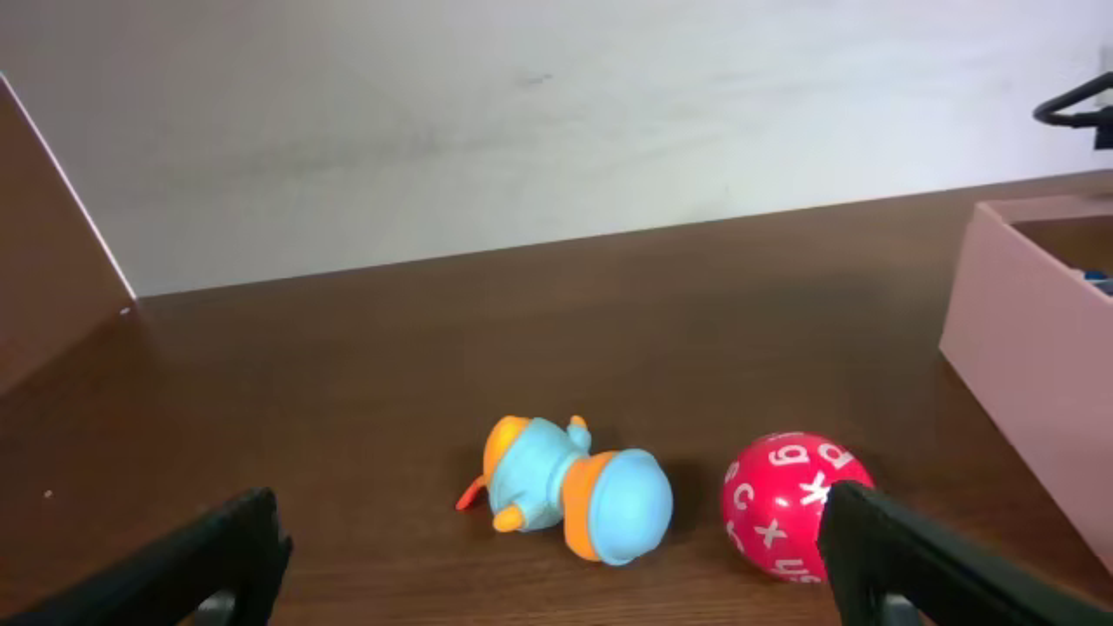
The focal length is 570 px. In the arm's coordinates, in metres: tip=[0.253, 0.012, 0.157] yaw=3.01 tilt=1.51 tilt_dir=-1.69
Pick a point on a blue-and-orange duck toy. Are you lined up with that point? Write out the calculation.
Blue-and-orange duck toy: at (574, 496)
Going straight down, the gripper lands: below the image
Error right in the image ≈ -0.011 m
Error up in the image ≈ 0.122 m
Image right, in the arm's axes = (cos(yaw), sin(yaw)) = (cos(3.01), sin(3.01)) = (-0.991, 0.131)
Image up, in the arm's axes = (-sin(yaw), cos(yaw)) = (-0.131, -0.991)
Move = error right × image right + error up × image up = -0.011 × (-0.991, 0.131) + 0.122 × (-0.131, -0.991) = (-0.005, -0.122) m
Goal = tip + move = (0.253, 0.012) + (-0.005, -0.122) = (0.248, -0.110) m
Distance to move = √((-0.005)² + (-0.122)²) = 0.122 m
Lined up (within 0.02 m)? 0.122 ≥ 0.02, so no
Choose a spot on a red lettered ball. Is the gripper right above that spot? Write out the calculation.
Red lettered ball: at (795, 505)
Going straight down, the gripper lands: below the image
Error right in the image ≈ 0.079 m
Error up in the image ≈ 0.094 m
Image right, in the arm's axes = (cos(yaw), sin(yaw)) = (cos(3.01), sin(3.01)) = (-0.991, 0.131)
Image up, in the arm's axes = (-sin(yaw), cos(yaw)) = (-0.131, -0.991)
Move = error right × image right + error up × image up = 0.079 × (-0.991, 0.131) + 0.094 × (-0.131, -0.991) = (-0.091, -0.083) m
Goal = tip + move = (0.253, 0.012) + (-0.091, -0.083) = (0.162, -0.071) m
Distance to move = √((-0.091)² + (-0.083)²) = 0.123 m
Lined up (within 0.02 m)? 0.123 ≥ 0.02, so no
